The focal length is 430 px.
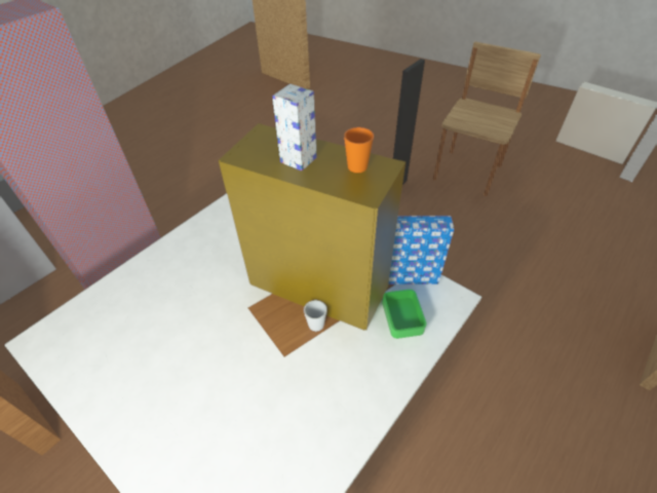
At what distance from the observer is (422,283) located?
1.60 meters

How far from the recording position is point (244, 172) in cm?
118.3

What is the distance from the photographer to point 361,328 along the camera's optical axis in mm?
1473

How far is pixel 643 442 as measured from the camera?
1.91 meters

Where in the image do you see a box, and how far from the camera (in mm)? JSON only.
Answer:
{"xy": [420, 250], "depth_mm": 1464}

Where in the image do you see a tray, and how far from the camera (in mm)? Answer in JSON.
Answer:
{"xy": [403, 313], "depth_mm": 1520}

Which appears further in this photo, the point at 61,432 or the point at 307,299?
the point at 61,432

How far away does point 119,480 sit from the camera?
117.6 cm

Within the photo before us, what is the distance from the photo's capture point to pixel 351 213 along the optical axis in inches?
43.49

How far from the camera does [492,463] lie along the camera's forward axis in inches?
73.26

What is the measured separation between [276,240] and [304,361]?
1.339ft

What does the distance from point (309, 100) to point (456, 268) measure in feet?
5.96

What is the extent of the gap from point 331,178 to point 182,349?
0.79 m

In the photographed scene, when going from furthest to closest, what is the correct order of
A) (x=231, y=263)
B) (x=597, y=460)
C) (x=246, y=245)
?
1. (x=597, y=460)
2. (x=231, y=263)
3. (x=246, y=245)

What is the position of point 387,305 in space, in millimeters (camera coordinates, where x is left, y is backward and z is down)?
(-206, -1493, 206)

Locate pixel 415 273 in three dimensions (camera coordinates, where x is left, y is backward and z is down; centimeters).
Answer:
(-31.6, -155.9, 9.9)

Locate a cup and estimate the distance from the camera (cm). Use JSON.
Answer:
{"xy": [315, 312], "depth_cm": 149.2}

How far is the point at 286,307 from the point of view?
1548 millimetres

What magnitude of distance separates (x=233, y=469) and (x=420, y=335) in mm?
714

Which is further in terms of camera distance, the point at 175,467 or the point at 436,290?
the point at 436,290
